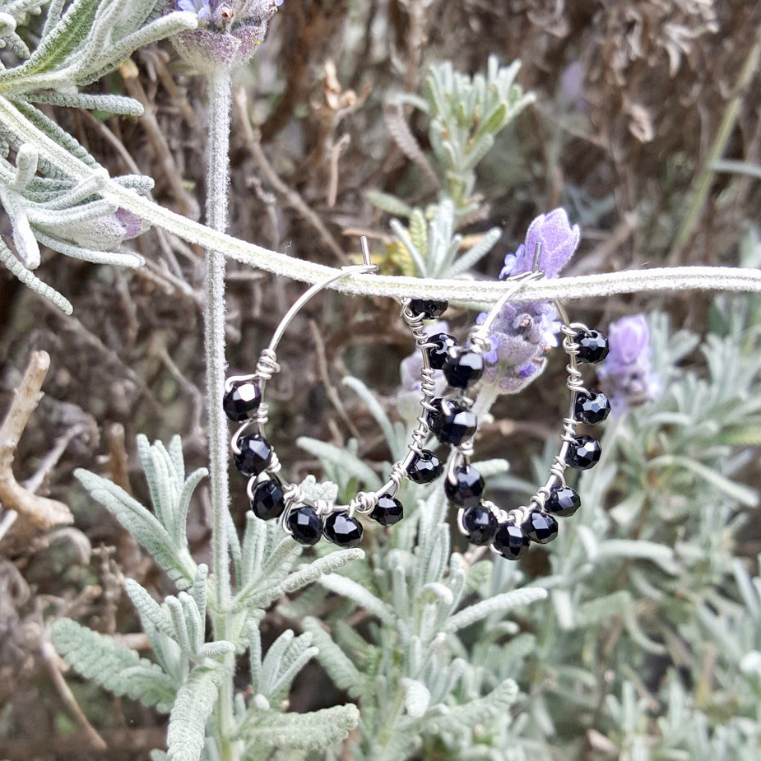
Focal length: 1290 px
### Is the silver wire wrap at (261, 415) less than 6 centimetres away from where the picture was taken?
No

### Which one is more in the foreground, the spot at pixel (624, 382) or the lavender flower spike at (530, 318)?
The lavender flower spike at (530, 318)

### Is the spot at pixel (89, 425) nearer to the point the photo was taken from than the silver metal jewelry at (465, 423)?
No

### Tell me if the green stem at (215, 396) is nearer to the camera than 8 centimetres.
No

### For the log: distance between the green stem at (215, 396) and the silver wire wrap at (261, 415)? A rough figure will do.
1 centimetre

### What's the length of the vector from the lavender flower spike at (530, 318) to the silver metal jewelry at (465, 423)? A rough figure will do.
2 centimetres

### Farther one, the spot at pixel (299, 647) or the spot at pixel (38, 73)?
The spot at pixel (299, 647)

